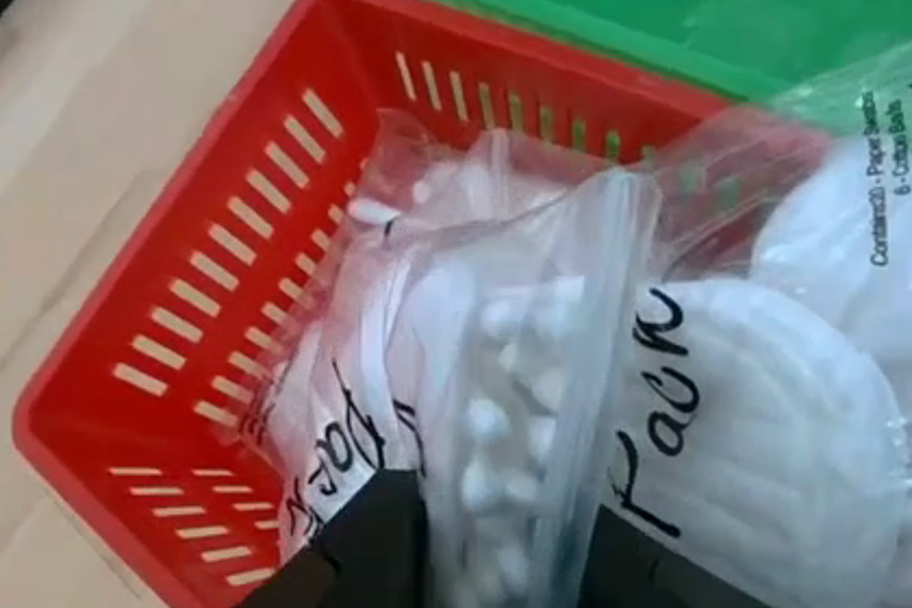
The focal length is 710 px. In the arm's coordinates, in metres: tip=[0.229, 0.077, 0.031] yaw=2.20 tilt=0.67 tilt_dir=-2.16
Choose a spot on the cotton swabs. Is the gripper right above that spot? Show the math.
Cotton swabs: pixel (491, 407)
Where the gripper would land: (463, 483)
Error right in the picture ~ 0.009 m
Error up in the picture ~ 0.006 m
Picture right, in the arm's axes = (cos(yaw), sin(yaw)) = (cos(2.20), sin(2.20)) = (-0.589, 0.808)
Picture up, in the arm's axes = (-sin(yaw), cos(yaw)) = (-0.808, -0.589)
Move = error right * picture right + error up * picture up = 0.009 * (-0.589, 0.808) + 0.006 * (-0.808, -0.589) = (-0.010, 0.004) m
Target = tip + move = (0.229, 0.077) + (-0.010, 0.004) = (0.219, 0.081) m
Length of the move = sqrt((-0.010)**2 + 0.004**2) = 0.011 m
Lined up (within 0.02 m)? 0.011 < 0.02, so yes
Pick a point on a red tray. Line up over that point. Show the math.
Red tray: pixel (187, 289)
Where the gripper would land: (463, 483)
Error right in the picture ~ -0.060 m
Error up in the picture ~ 0.044 m
Picture right, in the arm's axes = (cos(yaw), sin(yaw)) = (cos(2.20), sin(2.20)) = (-0.589, 0.808)
Picture up, in the arm's axes = (-sin(yaw), cos(yaw)) = (-0.808, -0.589)
Move = error right * picture right + error up * picture up = -0.060 * (-0.589, 0.808) + 0.044 * (-0.808, -0.589) = (0.000, -0.074) m
Target = tip + move = (0.229, 0.077) + (0.000, -0.074) = (0.229, 0.003) m
Length of the move = sqrt(0.000**2 + (-0.074)**2) = 0.074 m
Lined up already (within 0.02 m)? 0.074 >= 0.02, so no
